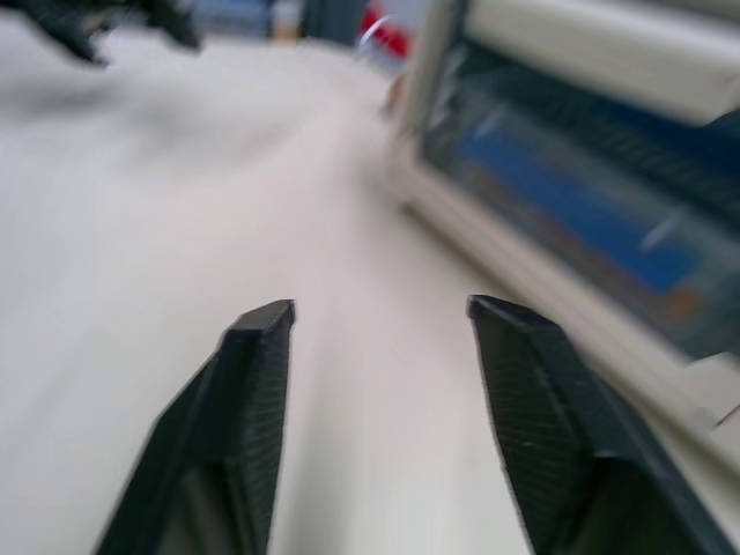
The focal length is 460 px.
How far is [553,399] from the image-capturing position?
0.06m

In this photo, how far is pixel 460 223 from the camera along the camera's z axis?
0.987 feet

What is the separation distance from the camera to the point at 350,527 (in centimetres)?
17.5

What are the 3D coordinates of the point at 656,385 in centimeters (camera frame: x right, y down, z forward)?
(14.8, 5.6, 22.9)

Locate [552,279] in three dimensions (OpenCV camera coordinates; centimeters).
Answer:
(10.7, 0.2, 26.0)

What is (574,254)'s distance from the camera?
0.28 m

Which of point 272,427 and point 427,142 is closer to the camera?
point 272,427

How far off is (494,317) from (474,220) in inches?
8.56

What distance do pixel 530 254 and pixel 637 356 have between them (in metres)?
0.08

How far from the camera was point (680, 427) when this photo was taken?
0.757ft

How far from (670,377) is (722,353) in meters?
0.03

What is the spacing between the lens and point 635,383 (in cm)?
23.6

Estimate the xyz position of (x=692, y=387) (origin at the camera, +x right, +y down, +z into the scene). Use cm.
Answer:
(15.9, 5.4, 21.9)

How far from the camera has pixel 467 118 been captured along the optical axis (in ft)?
1.09

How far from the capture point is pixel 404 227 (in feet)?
1.21

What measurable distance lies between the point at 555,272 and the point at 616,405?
0.21m

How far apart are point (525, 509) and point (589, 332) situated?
0.676ft

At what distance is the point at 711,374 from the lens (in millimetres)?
212
